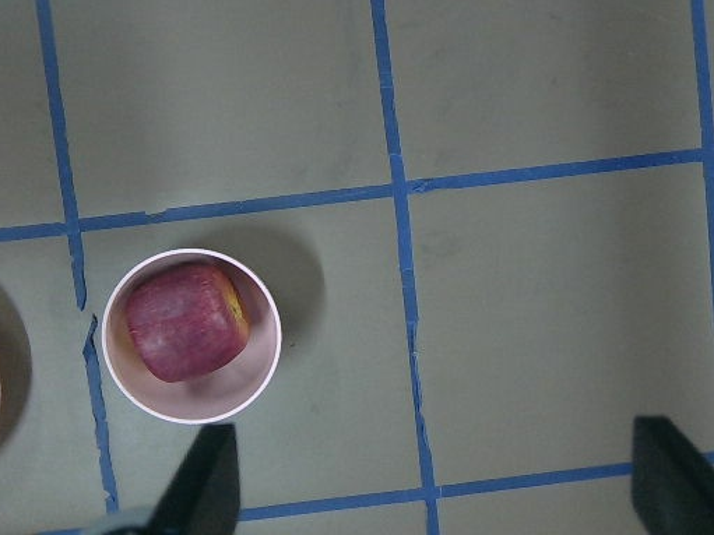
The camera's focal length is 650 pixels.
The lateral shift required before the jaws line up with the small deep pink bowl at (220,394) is 0.13 metres to the left.
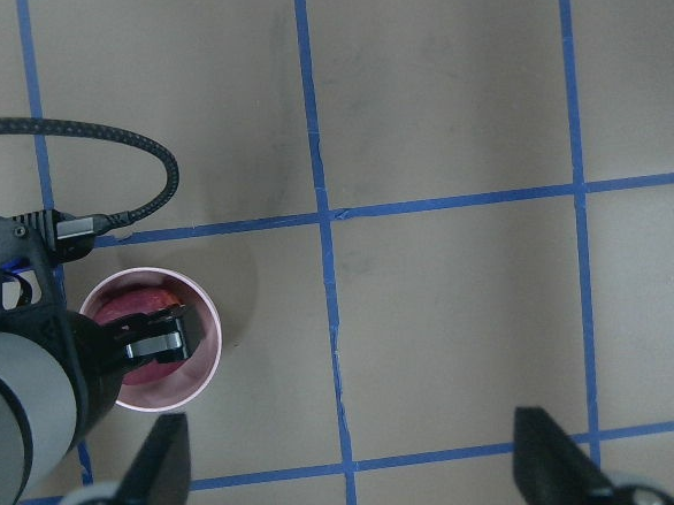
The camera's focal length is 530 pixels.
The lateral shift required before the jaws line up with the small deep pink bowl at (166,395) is 0.13 metres to the left.
